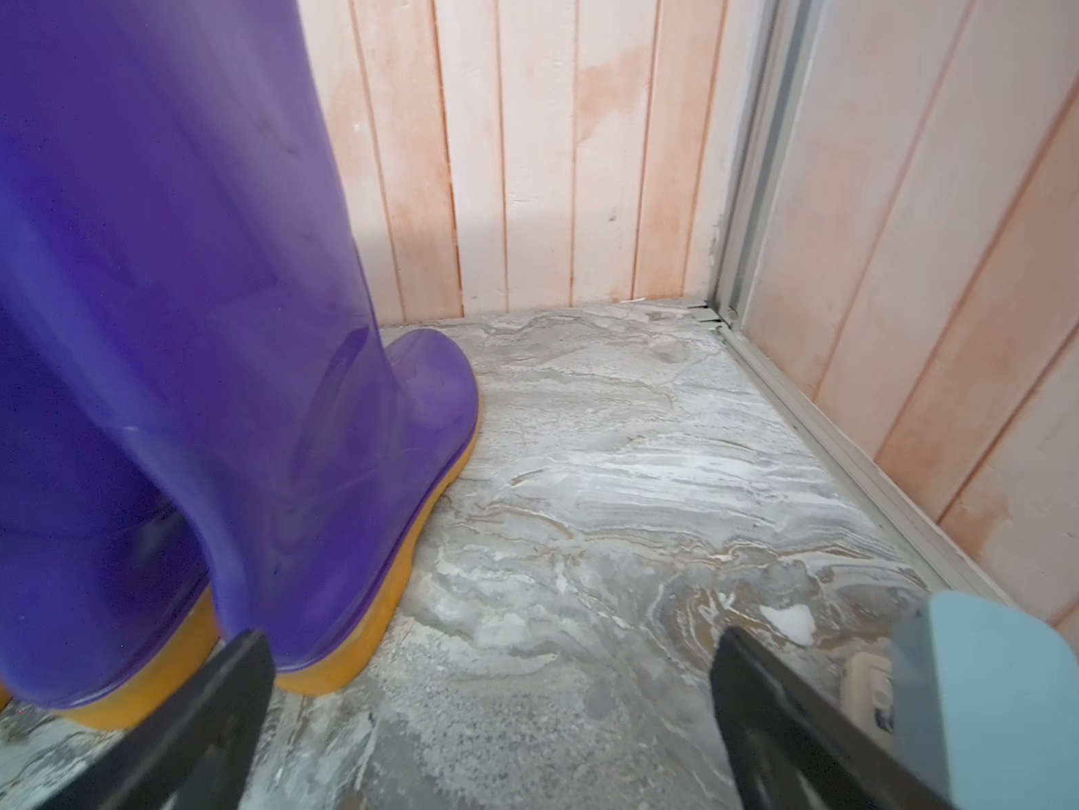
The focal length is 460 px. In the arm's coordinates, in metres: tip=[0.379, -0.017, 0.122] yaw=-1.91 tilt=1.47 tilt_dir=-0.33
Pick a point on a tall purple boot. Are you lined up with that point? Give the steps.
Tall purple boot: pixel (13, 512)
Going straight down, the gripper lands: below the image
Offset right in the image ≈ -0.158 m
Offset up in the image ≈ 0.051 m
Image right, in the arm's axes = (cos(yaw), sin(yaw)) = (cos(-1.91), sin(-1.91)) = (-0.333, -0.943)
Image up, in the arm's axes = (-sin(yaw), cos(yaw)) = (0.943, -0.333)
Move = offset right × image right + offset up × image up = -0.158 × (-0.333, -0.943) + 0.051 × (0.943, -0.333) = (0.101, 0.132) m
Goal = tip + move = (0.379, -0.017) + (0.101, 0.132) = (0.480, 0.115) m
Length of the move = √(0.101² + 0.132²) = 0.166 m
Lined up (within 0.02 m)? 0.166 ≥ 0.02, so no
